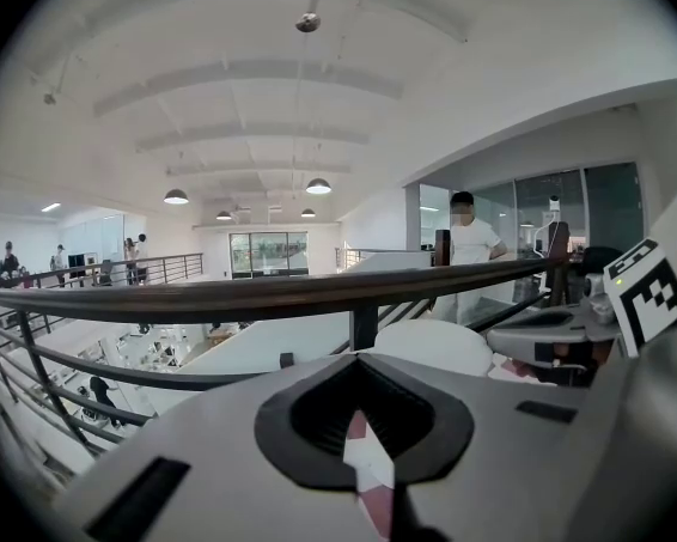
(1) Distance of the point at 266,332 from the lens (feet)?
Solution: 6 feet
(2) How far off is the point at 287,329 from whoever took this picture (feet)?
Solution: 6 feet
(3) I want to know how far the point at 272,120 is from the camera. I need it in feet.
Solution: 9 feet
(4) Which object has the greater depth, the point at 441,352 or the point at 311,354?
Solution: The point at 311,354
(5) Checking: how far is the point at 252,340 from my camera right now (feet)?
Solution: 6 feet
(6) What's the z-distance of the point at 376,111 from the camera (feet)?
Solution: 9 feet
